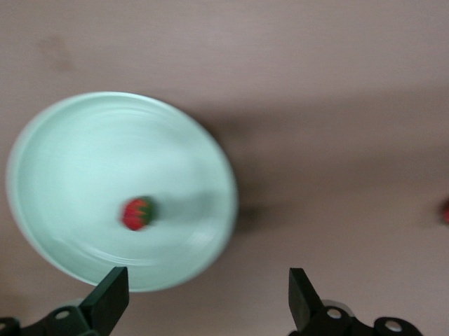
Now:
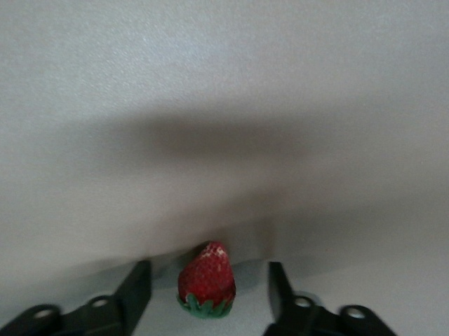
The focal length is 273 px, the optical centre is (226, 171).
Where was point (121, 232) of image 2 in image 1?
[382, 192]
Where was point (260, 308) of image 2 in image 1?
[437, 239]
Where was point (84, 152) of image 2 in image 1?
[379, 151]
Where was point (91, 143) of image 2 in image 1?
[384, 147]
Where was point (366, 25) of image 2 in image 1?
out of view
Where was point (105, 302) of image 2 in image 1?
on the gripper
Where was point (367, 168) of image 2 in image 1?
out of view
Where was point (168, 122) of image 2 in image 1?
[422, 139]
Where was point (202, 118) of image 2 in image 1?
[438, 138]
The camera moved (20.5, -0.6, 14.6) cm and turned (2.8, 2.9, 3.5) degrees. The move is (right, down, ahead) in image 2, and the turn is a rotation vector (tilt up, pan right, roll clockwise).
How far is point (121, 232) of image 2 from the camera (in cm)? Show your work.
In image 1: (382, 192)
Lens distortion: small
With the camera's turn undone = (382, 192) rotated by (-2.8, -2.9, -3.5) degrees = (366, 196)
Shift in x = 366 - 121 = 245 px
Pixels from centre = 366 - 226 = 140 px
Depth = (focal length * move right - pixels from centre * move ahead) / shift = (273 * 20.5 - 140 * 14.6) / 245 = (5596.5 - 2044) / 245 = 3552.5 / 245 = 14.5 cm
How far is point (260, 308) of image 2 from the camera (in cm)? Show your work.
In image 1: (437, 239)
Lens distortion: small
With the camera's turn undone = (437, 239) rotated by (-2.8, -2.9, -3.5) degrees = (422, 238)
Shift in x = 422 - 260 = 162 px
Pixels from centre = 422 - 226 = 196 px
Depth = (focal length * move right - pixels from centre * move ahead) / shift = (273 * 20.5 - 196 * 14.6) / 162 = (5596.5 - 2861.6) / 162 = 2734.9 / 162 = 16.9 cm
